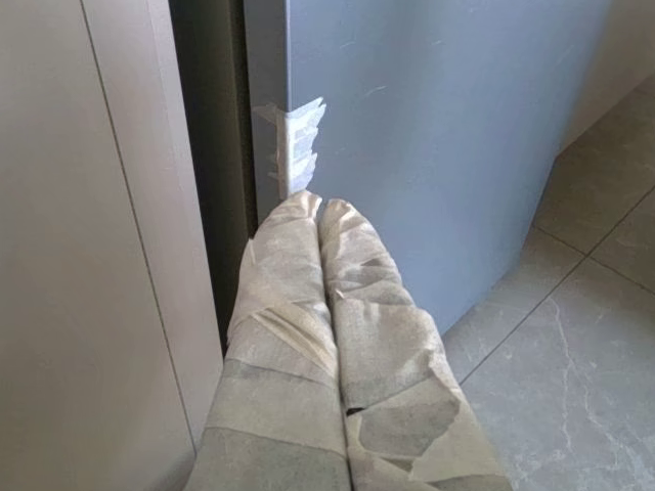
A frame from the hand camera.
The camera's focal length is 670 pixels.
[request] Work out which of the grey bottom fridge door near (442, 86) and the spot at (294, 42) is closer to the camera.
[reply] spot at (294, 42)
[request] Next, the distance between the spot at (279, 140) and the grey bottom fridge door near (442, 86). Measure in centimeters. Just the number.
[reply] 21.8
[request] Which one is farther, camera-wise: the spot at (613, 104) or the spot at (279, 140)?
[reply] spot at (613, 104)
[request] Checking: how far is the spot at (229, 187) from my camera right now (centimeters)? Just the number.
[reply] 60.5
[request] Is the spot at (558, 320) at a shallower depth than the spot at (596, 479)?
[reply] Nope
